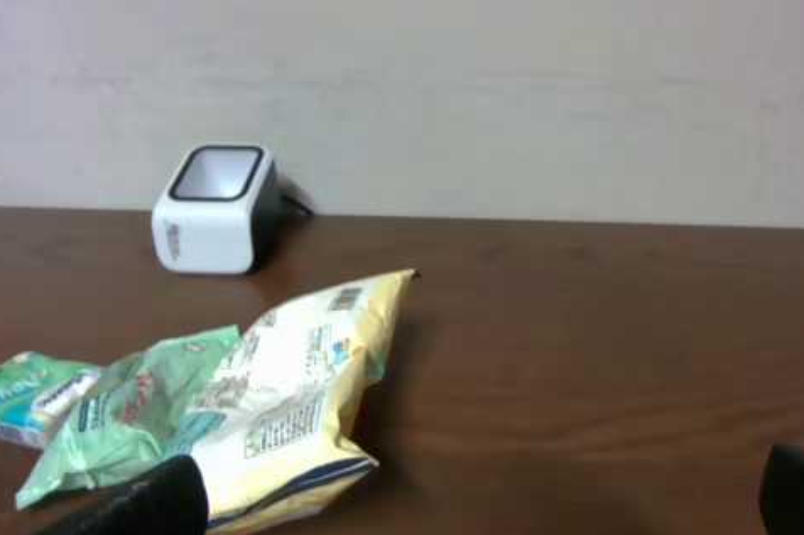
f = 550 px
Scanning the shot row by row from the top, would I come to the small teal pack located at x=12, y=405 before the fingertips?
yes
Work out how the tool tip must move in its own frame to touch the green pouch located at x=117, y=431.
left: 181 mm, down: 104 mm and forward: 151 mm
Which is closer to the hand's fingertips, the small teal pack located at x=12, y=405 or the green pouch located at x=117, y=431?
the green pouch
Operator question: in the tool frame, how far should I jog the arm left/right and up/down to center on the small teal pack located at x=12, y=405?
left: 260 mm and down: 110 mm
